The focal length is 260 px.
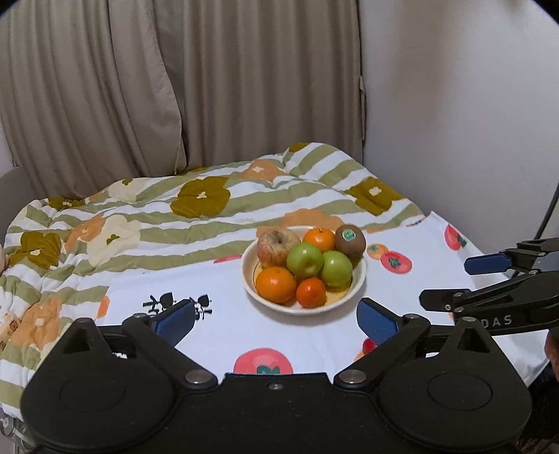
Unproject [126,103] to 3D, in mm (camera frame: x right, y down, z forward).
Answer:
(-742, -692, 1004)

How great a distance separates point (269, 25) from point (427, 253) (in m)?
1.313

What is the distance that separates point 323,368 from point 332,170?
3.194 ft

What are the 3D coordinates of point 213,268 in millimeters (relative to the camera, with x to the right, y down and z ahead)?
(-113, 47, 461)

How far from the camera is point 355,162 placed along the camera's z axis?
1126 mm

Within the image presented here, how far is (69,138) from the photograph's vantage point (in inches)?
40.94

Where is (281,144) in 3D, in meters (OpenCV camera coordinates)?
(0.030, -0.563, 1.417)

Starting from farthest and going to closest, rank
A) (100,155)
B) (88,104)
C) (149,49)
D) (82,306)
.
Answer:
(100,155) → (88,104) → (149,49) → (82,306)

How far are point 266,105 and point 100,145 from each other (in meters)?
0.930

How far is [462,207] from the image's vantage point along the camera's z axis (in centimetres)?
83.1

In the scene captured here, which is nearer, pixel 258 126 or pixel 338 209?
pixel 338 209

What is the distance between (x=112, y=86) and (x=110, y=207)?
63.2 centimetres

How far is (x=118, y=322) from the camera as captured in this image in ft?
1.186

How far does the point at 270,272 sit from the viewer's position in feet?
1.210

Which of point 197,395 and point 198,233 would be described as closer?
point 197,395

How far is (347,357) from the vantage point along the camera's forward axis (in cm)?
30.6

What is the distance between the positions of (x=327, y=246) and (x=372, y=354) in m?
0.360

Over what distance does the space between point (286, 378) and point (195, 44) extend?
139.0 cm

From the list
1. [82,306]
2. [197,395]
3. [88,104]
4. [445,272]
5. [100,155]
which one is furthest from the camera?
[100,155]

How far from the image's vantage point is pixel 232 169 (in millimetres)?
1279

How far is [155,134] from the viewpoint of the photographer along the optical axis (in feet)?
3.551

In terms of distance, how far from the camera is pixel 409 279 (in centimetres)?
40.0
